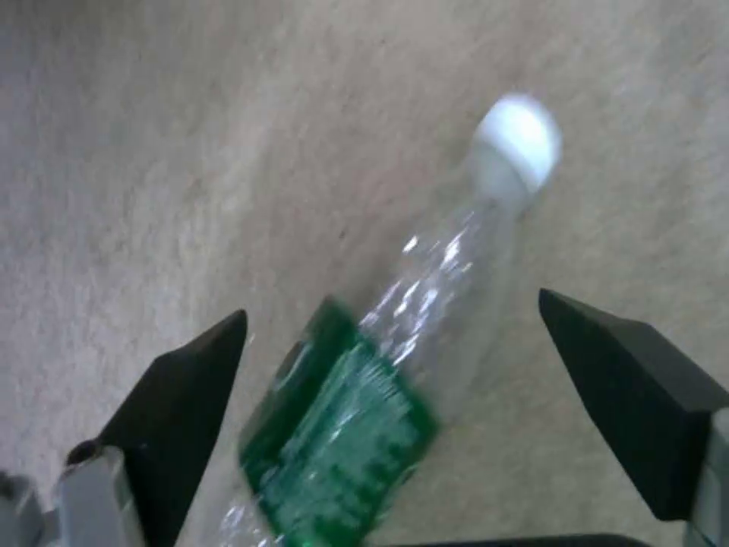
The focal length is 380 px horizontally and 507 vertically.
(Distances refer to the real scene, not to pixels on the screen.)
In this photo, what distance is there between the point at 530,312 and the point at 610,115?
78 millimetres

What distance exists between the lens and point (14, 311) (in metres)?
0.206

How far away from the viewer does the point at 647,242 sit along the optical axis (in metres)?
0.163

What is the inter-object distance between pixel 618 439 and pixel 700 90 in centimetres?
14.6

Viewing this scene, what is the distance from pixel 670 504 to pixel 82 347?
24.7 cm

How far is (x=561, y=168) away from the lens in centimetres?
17.2

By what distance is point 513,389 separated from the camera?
165 mm

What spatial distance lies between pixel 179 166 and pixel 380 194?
110mm

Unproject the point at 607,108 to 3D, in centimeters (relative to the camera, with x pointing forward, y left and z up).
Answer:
(17.2, -11.3, 5.5)

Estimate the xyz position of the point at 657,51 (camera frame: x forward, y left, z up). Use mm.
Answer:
(171, -135, 75)

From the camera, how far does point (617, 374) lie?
0.092m

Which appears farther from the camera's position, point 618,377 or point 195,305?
point 195,305

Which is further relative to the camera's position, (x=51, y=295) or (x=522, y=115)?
(x=51, y=295)

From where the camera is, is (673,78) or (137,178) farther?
(137,178)

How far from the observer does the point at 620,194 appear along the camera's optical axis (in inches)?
6.57

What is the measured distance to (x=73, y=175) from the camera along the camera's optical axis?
0.210 metres

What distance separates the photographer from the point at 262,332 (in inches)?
7.25

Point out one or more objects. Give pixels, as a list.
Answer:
- green label [356,411]
